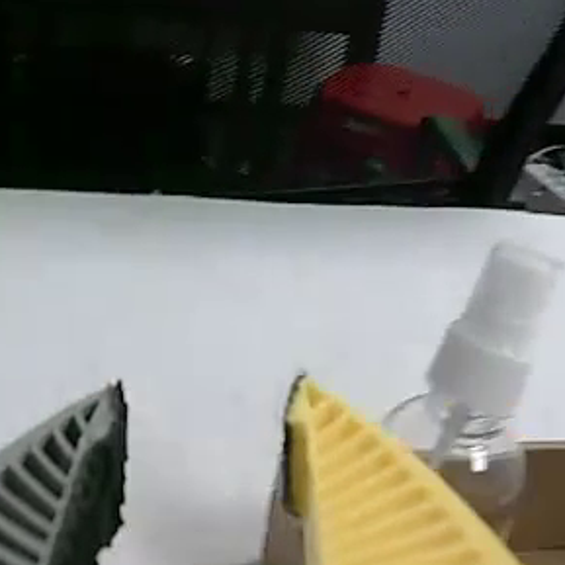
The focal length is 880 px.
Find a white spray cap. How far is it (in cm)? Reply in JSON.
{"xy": [481, 364], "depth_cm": 22.4}
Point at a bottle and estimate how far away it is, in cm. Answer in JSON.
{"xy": [456, 425], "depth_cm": 23.0}
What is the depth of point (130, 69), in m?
0.622
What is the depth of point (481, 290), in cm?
22.6
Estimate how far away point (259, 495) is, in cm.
33.3
